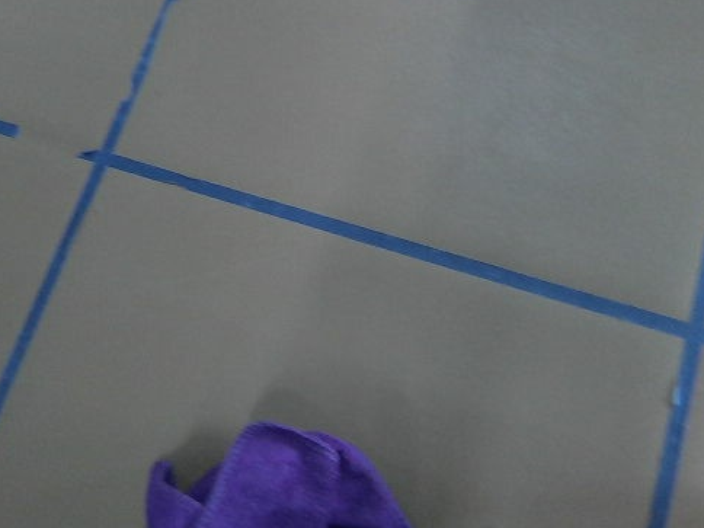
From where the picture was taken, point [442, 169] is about 44.9 cm away.
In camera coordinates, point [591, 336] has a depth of 41.5 cm.
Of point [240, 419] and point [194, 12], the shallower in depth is point [240, 419].
